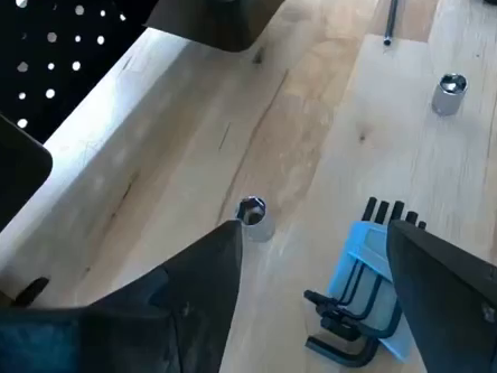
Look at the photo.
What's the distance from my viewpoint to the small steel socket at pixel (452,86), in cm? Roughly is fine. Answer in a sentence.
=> The depth of the small steel socket at pixel (452,86) is 21 centimetres.
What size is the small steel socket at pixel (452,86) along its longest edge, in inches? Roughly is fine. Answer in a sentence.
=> The estimate for the length of the small steel socket at pixel (452,86) is 1 inch.
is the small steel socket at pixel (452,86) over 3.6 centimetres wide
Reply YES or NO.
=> NO.
